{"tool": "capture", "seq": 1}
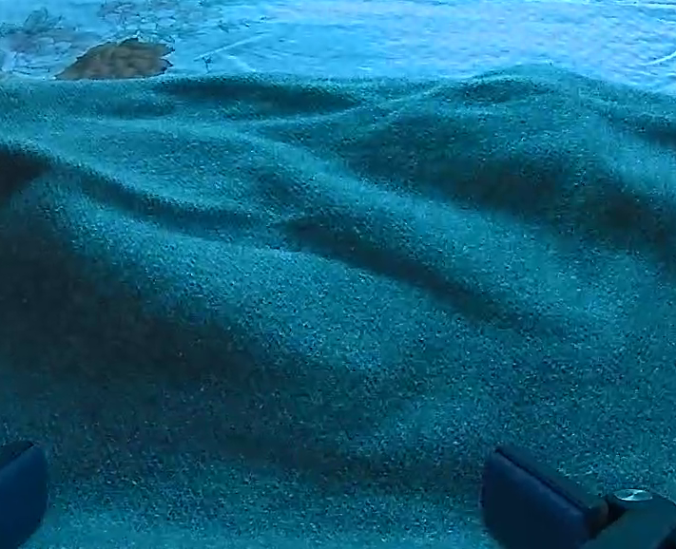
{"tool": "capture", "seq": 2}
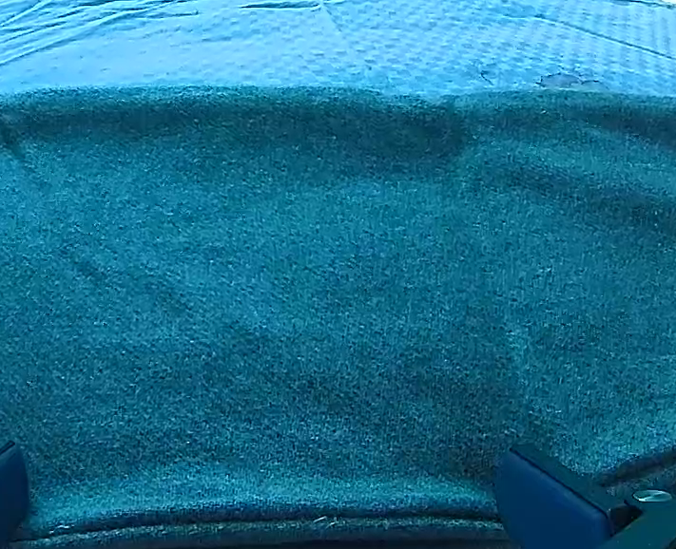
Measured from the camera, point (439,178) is 22 centimetres away.
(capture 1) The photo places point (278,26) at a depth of 38 centimetres.
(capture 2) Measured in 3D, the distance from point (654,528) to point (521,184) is 15 centimetres.
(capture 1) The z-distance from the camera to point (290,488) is 14 centimetres.
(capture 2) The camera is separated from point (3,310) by 17 centimetres.
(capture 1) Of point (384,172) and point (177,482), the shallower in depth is point (177,482).
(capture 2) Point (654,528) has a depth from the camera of 9 centimetres.
